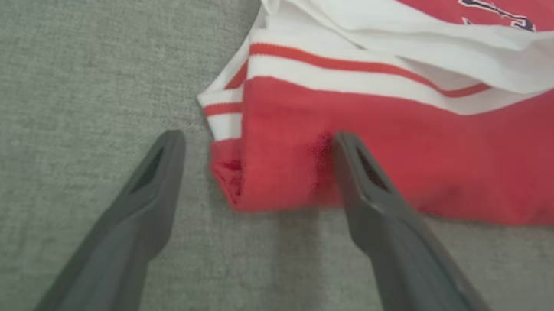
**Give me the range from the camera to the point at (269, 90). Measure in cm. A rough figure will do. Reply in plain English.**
The z-distance from the camera to the point at (269, 90) is 11 cm.

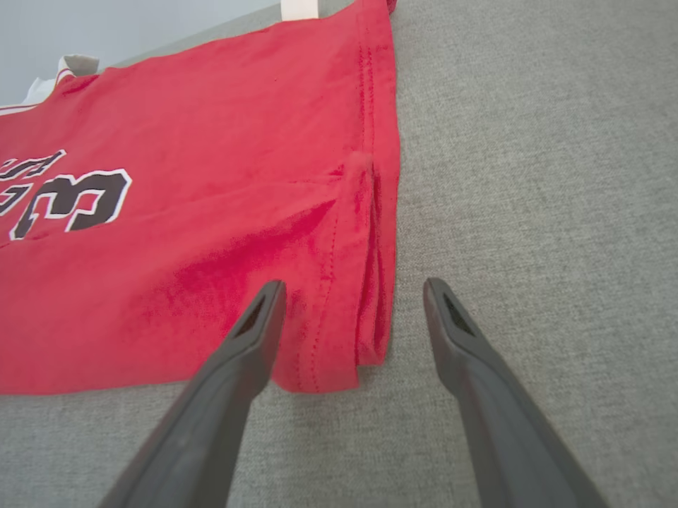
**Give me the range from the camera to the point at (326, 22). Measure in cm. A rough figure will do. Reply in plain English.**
The z-distance from the camera to the point at (326, 22) is 23 cm.

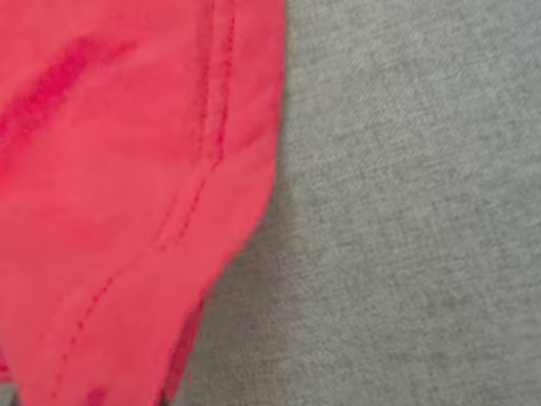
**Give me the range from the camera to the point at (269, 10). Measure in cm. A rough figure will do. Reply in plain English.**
The z-distance from the camera to the point at (269, 10) is 17 cm.

